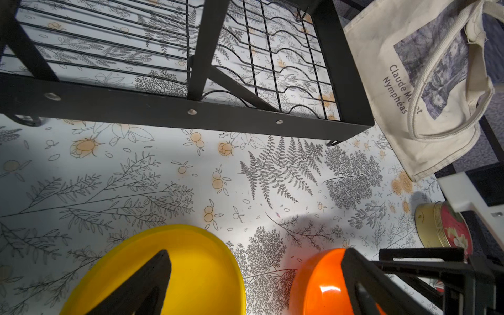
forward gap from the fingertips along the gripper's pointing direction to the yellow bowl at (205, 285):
2.8 cm
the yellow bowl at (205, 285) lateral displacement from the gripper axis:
left 4.3 cm
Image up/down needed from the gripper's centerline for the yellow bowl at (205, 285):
down
